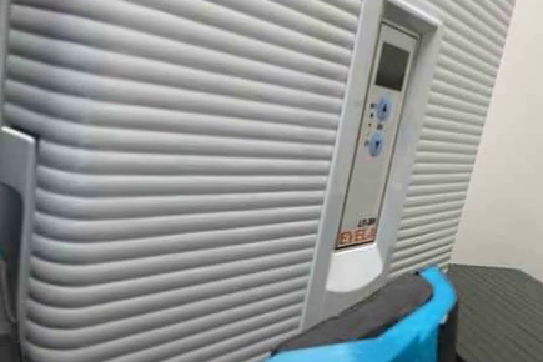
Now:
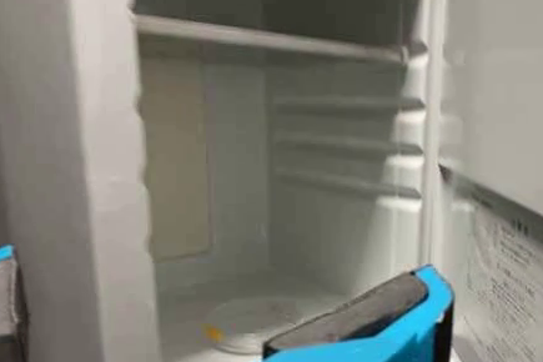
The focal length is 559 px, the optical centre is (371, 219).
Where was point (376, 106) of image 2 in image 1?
hidden
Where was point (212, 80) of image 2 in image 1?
hidden
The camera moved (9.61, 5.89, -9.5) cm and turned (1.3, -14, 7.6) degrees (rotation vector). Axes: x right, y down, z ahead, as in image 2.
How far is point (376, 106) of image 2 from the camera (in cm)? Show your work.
In image 1: hidden, so can't triangulate
Depth by eye ≈ 56.7 cm
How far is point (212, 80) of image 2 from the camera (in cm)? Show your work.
In image 1: hidden, so can't triangulate
Depth by eye ≈ 66.5 cm
